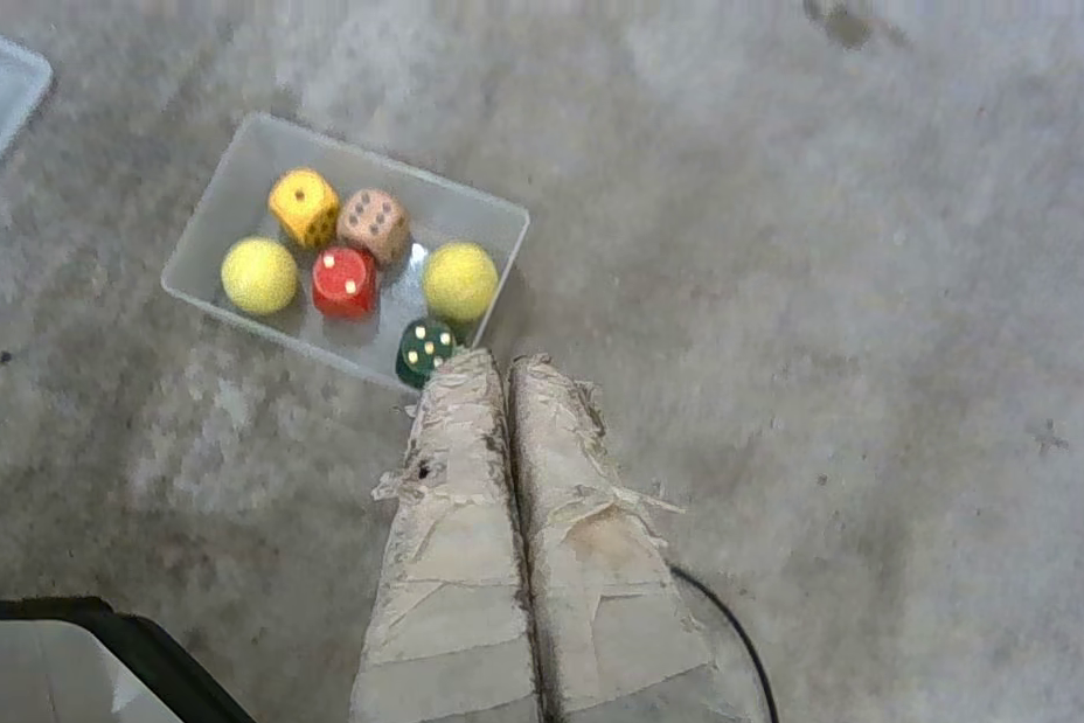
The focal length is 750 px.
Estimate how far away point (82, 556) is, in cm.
65.2
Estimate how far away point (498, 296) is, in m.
0.637
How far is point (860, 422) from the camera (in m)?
0.637
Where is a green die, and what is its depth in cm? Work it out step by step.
Position in the image: (424, 347)
Edge pixels: (397, 375), (446, 324)
Apparent size = sqrt((446 - 397)**2 + (375 - 324)**2) = 71 px
True size ~ 5.8 cm
Depth = focal length * true size / apparent size = 750 * 5.8 / 71 = 61.3 cm
